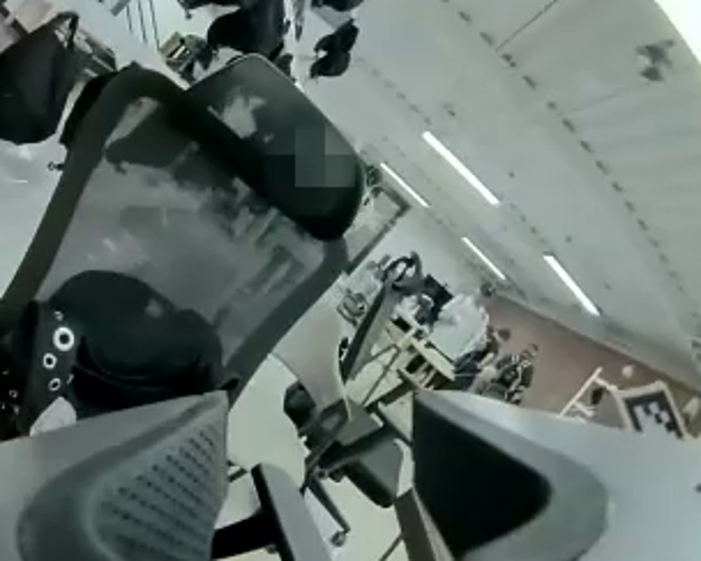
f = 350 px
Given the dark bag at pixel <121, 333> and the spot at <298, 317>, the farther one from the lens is the spot at <298, 317>.
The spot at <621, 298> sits 4.298 m from the camera.
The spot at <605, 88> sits 1.907 m from the camera.
